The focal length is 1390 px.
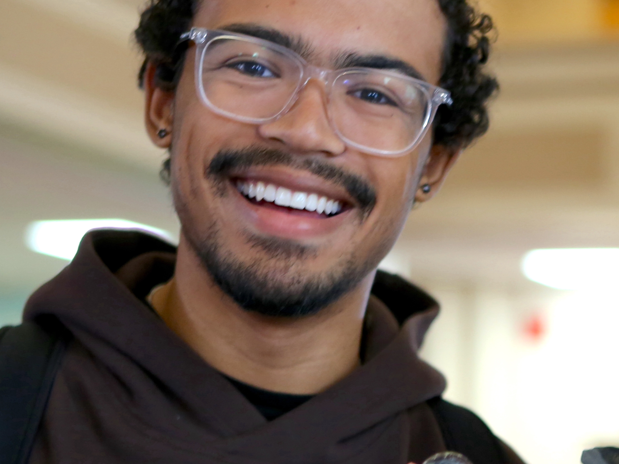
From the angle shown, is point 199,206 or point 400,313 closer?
point 199,206

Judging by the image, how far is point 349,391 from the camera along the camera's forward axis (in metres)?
1.92

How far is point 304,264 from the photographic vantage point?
6.06 feet

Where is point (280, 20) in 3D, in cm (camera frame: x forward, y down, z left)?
(191, -28, 4)

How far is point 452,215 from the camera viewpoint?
405 inches

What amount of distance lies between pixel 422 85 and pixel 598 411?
1168 cm

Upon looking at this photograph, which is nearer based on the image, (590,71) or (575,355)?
(590,71)

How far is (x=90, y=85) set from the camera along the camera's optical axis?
7.71 meters

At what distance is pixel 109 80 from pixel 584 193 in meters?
3.53

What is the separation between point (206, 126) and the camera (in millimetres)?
1896

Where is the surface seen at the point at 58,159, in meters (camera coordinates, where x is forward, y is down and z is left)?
(7.86, -0.39, 1.35)

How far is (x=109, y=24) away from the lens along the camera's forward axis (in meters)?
7.87

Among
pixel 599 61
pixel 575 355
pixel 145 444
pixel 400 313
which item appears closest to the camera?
pixel 145 444

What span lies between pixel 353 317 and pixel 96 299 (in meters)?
0.36

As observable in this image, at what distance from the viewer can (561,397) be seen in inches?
521

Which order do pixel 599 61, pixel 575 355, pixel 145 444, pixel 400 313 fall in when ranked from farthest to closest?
pixel 575 355
pixel 599 61
pixel 400 313
pixel 145 444

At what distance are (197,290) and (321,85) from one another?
336mm

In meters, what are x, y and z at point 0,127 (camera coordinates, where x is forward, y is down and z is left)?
(7.24, -0.51, 1.52)

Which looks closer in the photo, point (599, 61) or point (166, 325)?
point (166, 325)

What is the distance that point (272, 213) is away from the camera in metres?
1.85

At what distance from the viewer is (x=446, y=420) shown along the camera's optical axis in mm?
2023

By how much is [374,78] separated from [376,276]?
46 centimetres

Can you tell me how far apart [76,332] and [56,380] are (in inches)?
2.9
